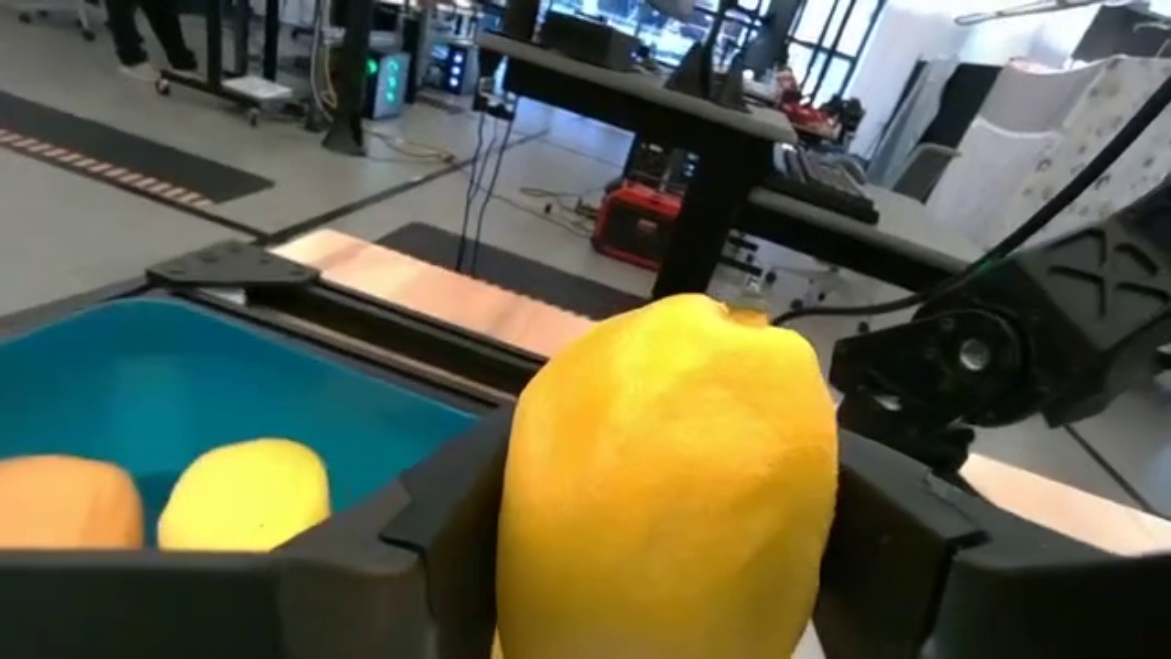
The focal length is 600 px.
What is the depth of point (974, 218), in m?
3.764
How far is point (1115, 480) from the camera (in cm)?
230.7
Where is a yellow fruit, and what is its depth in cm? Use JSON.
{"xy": [672, 467], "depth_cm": 6.9}
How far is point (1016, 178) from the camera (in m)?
3.519
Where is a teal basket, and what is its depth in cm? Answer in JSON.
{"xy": [143, 383], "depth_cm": 19.6}
